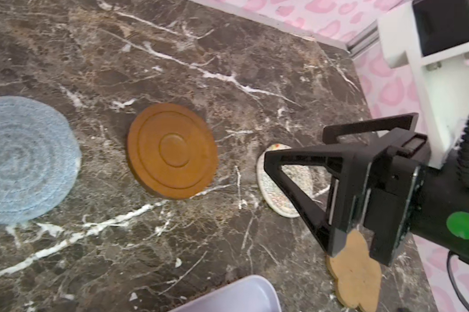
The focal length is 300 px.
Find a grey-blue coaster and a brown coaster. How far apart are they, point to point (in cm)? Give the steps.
Grey-blue coaster: pixel (3, 156), depth ~ 25.3 cm
Brown coaster: pixel (171, 149), depth ~ 34.6 cm
Difference in the image plane ~ 12.0 cm
Depth difference = 34.6 - 25.3 = 9.3 cm
Distance = sqrt(difference in the image plane**2 + depth difference**2) = sqrt(12.0**2 + 9.3**2) = 15.2 cm
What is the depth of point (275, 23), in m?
0.591
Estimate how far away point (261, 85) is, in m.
0.487
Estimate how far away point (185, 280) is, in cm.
31.4
